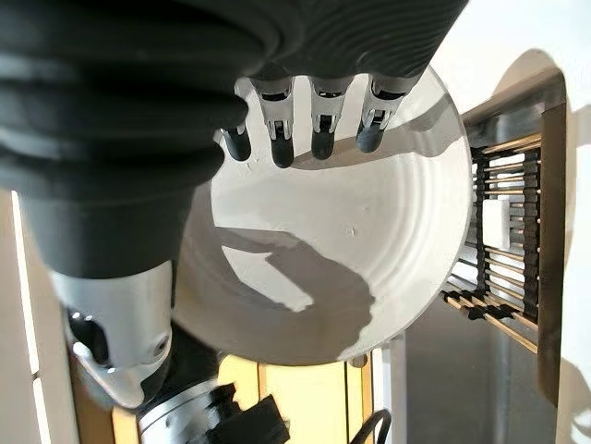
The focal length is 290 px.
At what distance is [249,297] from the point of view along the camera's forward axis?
0.689 ft

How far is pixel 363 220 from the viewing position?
0.214 metres

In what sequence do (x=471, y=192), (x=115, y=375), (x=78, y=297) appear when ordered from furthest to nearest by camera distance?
(x=471, y=192) > (x=115, y=375) > (x=78, y=297)

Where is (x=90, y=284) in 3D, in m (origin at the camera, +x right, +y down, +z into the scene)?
(-0.049, 0.013, 0.075)

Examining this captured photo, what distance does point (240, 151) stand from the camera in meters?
0.181

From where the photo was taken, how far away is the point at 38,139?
47mm

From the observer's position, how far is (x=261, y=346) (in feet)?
0.633

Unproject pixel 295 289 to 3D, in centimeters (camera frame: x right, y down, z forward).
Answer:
(1.0, 4.0, 21.5)

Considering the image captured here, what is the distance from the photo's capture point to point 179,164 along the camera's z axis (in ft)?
0.200

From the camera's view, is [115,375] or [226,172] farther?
[226,172]

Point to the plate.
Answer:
[351, 251]

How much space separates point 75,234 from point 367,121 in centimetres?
13.5

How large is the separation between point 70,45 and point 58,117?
0.011 meters

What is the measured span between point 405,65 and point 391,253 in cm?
14.4

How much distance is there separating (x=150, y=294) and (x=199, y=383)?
0.168 m

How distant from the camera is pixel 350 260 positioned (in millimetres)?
217

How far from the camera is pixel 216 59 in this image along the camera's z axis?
0.053m

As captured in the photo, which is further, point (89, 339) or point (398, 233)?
point (398, 233)
